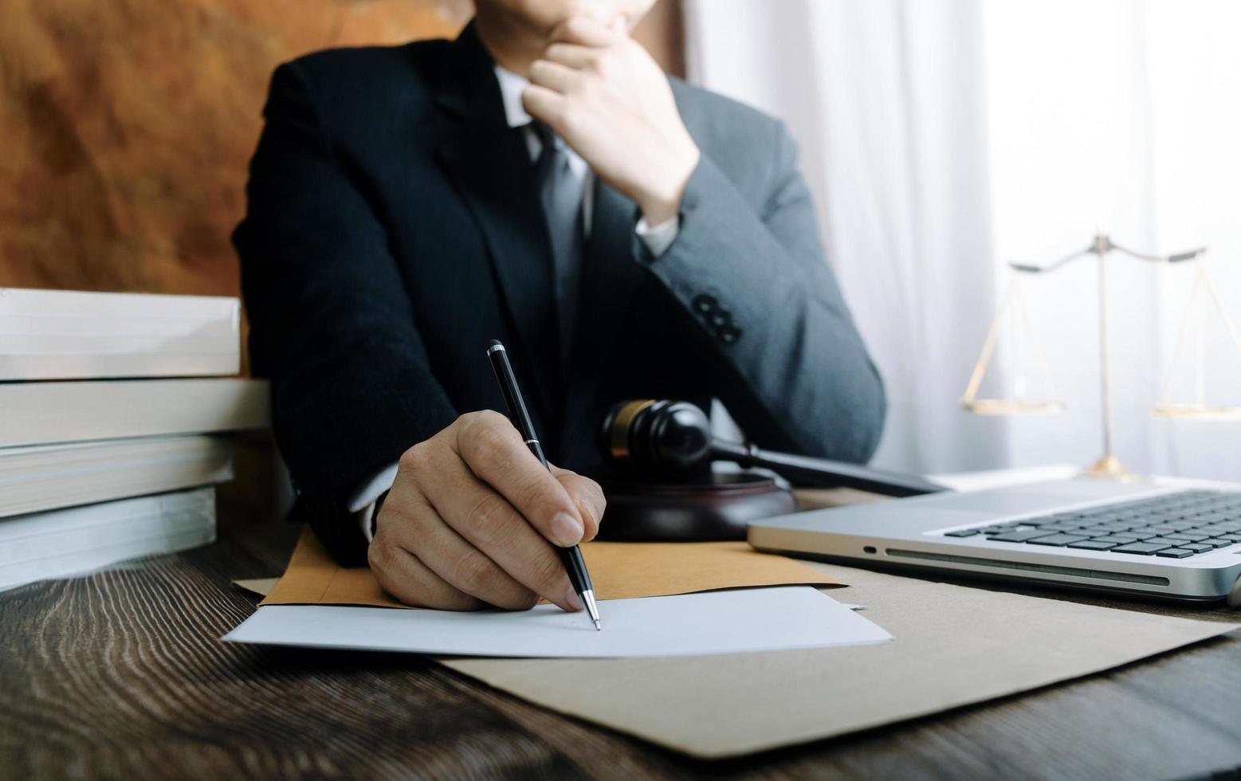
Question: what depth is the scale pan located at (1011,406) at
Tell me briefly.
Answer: 0.979m from the camera.

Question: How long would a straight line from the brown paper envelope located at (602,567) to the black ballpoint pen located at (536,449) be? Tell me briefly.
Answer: Just about 0.094m.

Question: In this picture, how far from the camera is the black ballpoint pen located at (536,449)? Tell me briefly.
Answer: Somewhere near 0.543m.

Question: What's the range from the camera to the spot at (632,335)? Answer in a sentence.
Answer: That's 0.949m.

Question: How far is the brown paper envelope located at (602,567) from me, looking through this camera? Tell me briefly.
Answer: 0.606m.

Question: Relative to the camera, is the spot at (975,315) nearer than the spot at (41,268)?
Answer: no

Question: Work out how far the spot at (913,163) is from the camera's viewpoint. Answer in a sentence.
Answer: That's 1.243m.

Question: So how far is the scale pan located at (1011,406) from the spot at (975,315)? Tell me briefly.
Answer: Straight line: 0.245m.

